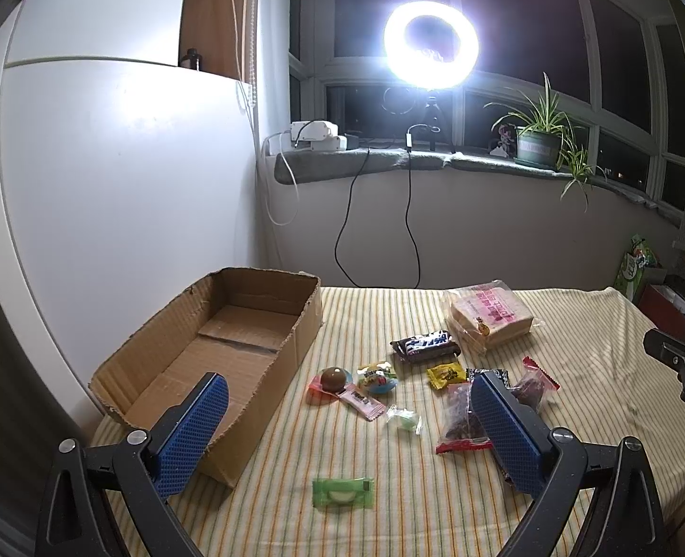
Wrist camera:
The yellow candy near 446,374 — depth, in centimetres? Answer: About 28.0 centimetres.
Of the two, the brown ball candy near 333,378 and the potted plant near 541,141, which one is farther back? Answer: Looks like the potted plant.
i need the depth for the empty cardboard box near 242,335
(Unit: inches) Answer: Approximately 13.8 inches.
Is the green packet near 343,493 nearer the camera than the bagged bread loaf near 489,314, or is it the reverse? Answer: The green packet is closest.
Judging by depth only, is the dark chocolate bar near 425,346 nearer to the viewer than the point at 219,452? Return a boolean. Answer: False
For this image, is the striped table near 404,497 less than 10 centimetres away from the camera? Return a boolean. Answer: False
